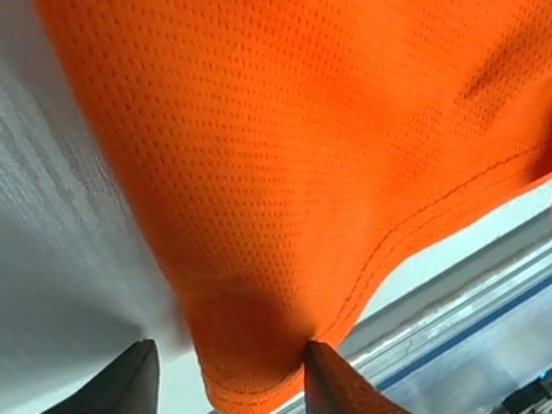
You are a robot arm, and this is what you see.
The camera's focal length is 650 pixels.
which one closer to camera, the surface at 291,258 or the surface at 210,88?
the surface at 210,88

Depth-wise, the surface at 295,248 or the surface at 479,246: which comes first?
the surface at 295,248

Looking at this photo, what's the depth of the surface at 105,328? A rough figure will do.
around 13 centimetres

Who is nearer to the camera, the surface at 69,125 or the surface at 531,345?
the surface at 69,125

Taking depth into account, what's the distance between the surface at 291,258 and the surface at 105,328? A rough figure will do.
around 4 centimetres

